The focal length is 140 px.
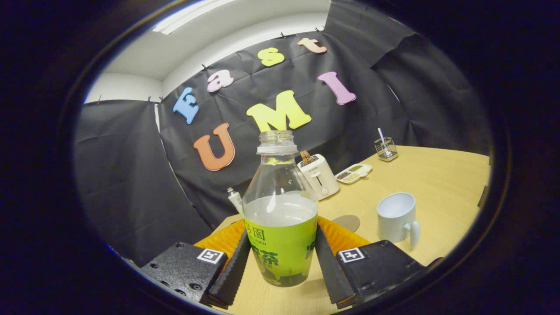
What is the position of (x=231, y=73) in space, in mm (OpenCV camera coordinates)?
(-417, -796, 853)

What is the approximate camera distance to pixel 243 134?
854 mm

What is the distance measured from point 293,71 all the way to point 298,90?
20.3cm

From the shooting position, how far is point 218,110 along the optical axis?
86.4 cm

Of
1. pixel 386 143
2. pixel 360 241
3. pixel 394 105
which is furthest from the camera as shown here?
pixel 394 105

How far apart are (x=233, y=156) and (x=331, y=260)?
34.52 inches

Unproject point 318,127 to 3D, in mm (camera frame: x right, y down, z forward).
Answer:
(203, -219, 798)

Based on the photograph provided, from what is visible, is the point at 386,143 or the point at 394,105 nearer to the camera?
the point at 386,143

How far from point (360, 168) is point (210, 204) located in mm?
989

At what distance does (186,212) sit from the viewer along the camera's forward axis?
0.740 meters

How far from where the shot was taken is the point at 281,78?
82.8cm

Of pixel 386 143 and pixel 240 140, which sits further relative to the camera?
pixel 240 140

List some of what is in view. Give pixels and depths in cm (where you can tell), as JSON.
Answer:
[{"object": "small divided tray", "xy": [353, 172], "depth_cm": 59.7}, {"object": "white toaster", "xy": [318, 176], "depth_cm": 48.4}, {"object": "white cup", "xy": [397, 218]}, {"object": "small tube", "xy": [235, 199], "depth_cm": 59.5}, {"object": "round brown coaster", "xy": [346, 222], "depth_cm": 31.3}, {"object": "bottle", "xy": [280, 209], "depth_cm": 9.0}]

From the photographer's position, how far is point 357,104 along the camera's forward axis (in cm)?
76.3

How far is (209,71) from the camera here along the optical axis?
0.865 m

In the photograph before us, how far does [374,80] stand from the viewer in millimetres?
723

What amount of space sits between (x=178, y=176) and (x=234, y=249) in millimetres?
1062

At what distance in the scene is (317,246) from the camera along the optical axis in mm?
95
